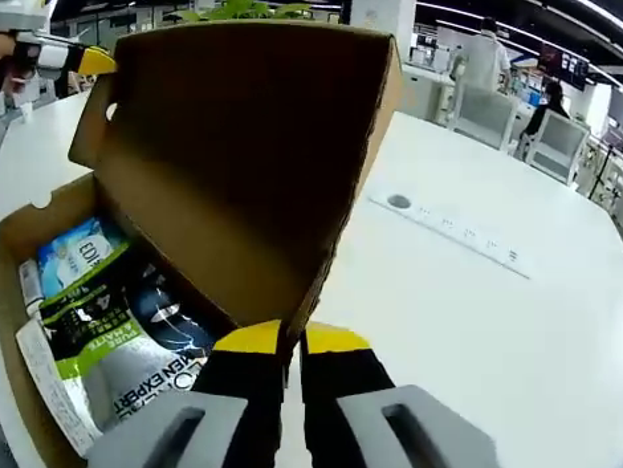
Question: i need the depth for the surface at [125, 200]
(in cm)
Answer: 21.5 centimetres or so.

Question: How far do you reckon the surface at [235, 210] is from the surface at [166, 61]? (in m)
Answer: About 0.151 metres.

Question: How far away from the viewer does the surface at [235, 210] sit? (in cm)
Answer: 16.7 centimetres.

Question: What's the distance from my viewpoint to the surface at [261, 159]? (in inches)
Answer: It's 6.3 inches away.

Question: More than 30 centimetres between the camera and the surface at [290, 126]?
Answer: Nope

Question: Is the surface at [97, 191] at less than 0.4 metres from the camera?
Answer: Yep

